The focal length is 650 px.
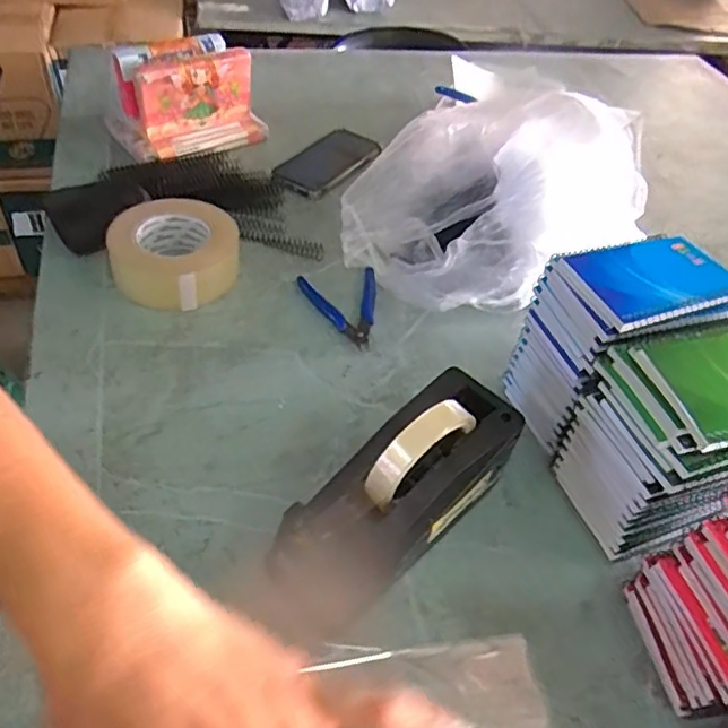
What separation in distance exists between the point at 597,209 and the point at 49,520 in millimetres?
643

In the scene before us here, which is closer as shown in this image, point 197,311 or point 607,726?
point 607,726

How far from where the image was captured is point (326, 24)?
5.762ft

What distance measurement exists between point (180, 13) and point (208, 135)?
117.8cm

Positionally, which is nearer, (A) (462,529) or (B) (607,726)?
(B) (607,726)

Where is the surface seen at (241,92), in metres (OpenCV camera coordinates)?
(-0.174, -0.385, 0.918)

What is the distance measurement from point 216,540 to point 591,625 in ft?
0.97

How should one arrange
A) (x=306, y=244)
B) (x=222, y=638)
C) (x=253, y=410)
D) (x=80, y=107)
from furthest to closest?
(x=80, y=107) → (x=306, y=244) → (x=253, y=410) → (x=222, y=638)

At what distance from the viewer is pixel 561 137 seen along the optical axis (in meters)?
0.69

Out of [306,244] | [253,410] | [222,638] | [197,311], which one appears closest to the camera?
[222,638]

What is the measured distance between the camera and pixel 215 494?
0.53 meters

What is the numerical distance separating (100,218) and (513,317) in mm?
471

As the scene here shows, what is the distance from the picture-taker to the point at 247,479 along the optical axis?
0.54 m

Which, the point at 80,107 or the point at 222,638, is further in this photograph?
the point at 80,107

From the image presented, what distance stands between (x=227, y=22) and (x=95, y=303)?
1276 millimetres

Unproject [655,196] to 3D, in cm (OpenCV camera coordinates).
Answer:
(44.0, -25.4, 98.0)

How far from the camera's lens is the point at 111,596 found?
0.21 metres

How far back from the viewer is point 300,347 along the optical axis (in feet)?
2.12

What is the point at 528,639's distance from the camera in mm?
473

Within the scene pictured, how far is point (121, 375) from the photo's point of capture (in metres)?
0.61

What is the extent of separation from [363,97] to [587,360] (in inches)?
31.32

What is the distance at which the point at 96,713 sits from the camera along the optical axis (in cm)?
19.5

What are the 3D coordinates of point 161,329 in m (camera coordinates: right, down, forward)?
(-0.205, -0.035, 0.657)
